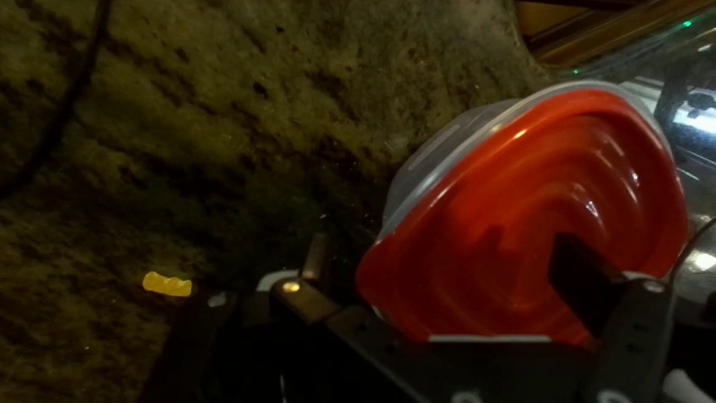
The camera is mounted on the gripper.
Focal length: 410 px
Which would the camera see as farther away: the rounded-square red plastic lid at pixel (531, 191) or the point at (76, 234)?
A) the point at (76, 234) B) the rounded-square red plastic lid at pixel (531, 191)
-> A
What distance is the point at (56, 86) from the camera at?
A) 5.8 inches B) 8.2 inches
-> B
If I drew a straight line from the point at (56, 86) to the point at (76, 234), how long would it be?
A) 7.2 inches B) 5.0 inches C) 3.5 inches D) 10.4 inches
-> C
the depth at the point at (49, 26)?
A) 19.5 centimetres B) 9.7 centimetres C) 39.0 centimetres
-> A
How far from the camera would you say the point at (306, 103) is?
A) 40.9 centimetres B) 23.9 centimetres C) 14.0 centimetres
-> B
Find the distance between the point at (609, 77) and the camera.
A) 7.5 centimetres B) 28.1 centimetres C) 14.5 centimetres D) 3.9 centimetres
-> B
